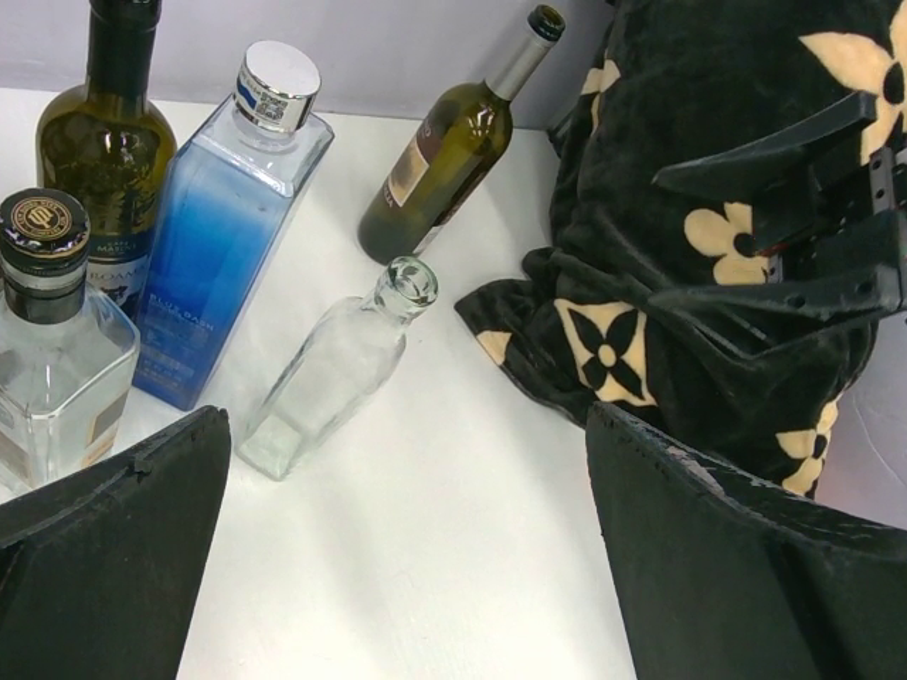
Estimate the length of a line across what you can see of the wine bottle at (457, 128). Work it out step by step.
True span ≈ 7.2 cm
Edge pixels: (431, 108), (496, 160)
Span in pixels = √((496 - 431)² + (160 - 108)²) = 83 px
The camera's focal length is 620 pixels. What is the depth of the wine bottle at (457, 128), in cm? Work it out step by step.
Distance = focal length × true span / span in pixels = 620 × 7.2 / 83 = 53.8 cm
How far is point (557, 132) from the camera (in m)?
0.922
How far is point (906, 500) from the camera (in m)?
0.662
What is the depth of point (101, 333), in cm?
28.5
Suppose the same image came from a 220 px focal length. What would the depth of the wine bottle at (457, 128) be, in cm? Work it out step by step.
Distance = focal length × true span / span in pixels = 220 × 7.2 / 83 = 19.1 cm
